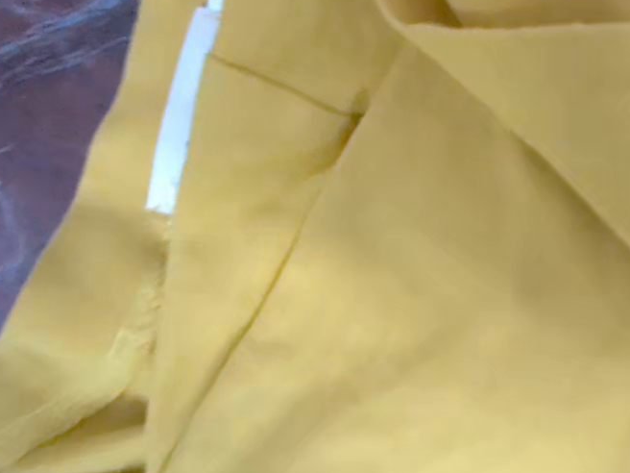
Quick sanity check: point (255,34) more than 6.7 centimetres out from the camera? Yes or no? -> yes
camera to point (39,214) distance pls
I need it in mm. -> 162
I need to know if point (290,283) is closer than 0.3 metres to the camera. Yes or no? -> yes
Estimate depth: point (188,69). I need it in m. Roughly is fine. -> 0.14
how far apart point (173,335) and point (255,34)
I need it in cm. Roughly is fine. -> 6
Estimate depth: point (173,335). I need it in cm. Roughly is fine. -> 15
